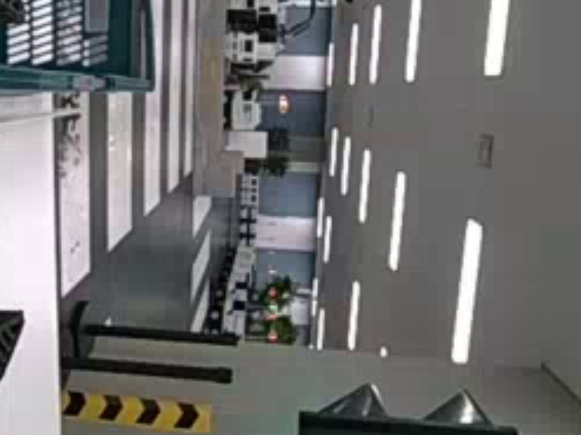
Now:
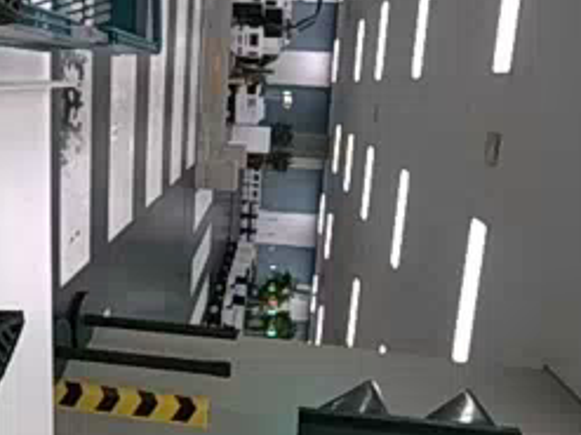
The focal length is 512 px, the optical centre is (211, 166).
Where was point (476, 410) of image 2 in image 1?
[474, 410]
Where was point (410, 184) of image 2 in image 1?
[407, 186]
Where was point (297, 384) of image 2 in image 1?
[298, 388]
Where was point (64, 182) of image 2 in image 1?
[64, 193]
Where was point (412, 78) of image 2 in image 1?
[406, 81]
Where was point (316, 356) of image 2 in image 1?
[316, 360]
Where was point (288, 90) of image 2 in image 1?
[283, 95]
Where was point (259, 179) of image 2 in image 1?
[257, 184]
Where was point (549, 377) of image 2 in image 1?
[548, 376]
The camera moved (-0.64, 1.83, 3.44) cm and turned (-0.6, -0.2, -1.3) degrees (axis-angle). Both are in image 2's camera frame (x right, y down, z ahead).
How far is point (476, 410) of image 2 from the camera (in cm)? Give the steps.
Match in image 1: (474, 410)
Lens distortion: small
Corrected for the turn = (474, 410) rotated by (0.6, 0.2, 1.3) degrees = (469, 410)
Disparity in x = 469 - 476 = -7 px, too small to triangulate
Depth by eye ≈ 178.9 cm
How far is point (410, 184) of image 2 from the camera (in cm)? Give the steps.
Match in image 1: (407, 186)
Lens distortion: small
Corrected for the turn = (407, 186) rotated by (0.6, 0.2, 1.3) degrees = (409, 185)
Disparity in x = 409 - 410 = -1 px, too small to triangulate
Depth by eye ≈ 608.9 cm
